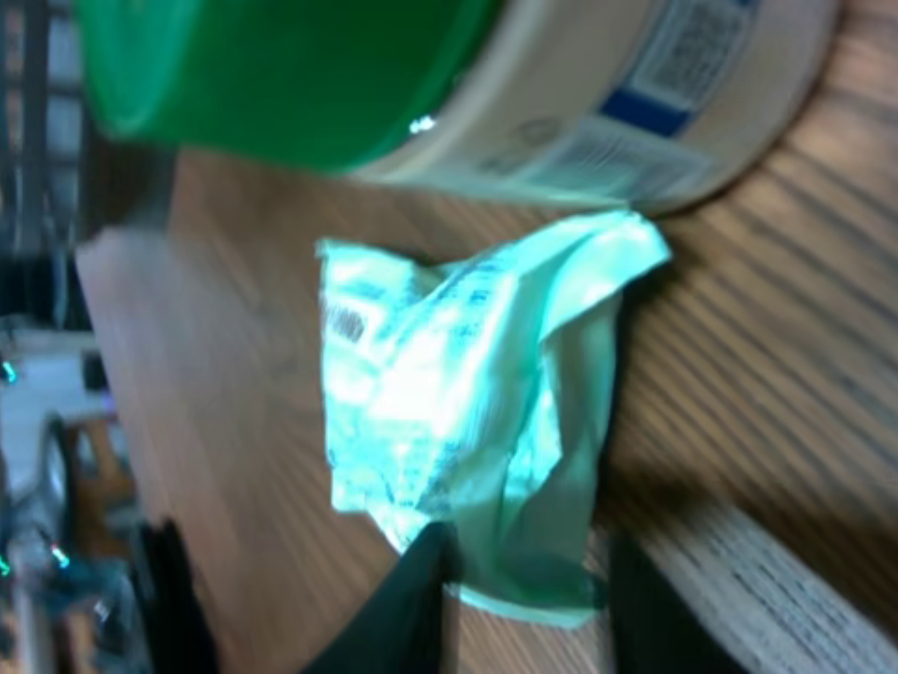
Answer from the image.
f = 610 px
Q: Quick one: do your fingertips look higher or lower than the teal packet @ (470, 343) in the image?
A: Lower.
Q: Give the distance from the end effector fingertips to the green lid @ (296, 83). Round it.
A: 7 centimeters.
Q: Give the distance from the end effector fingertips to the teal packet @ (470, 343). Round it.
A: 4 centimeters.
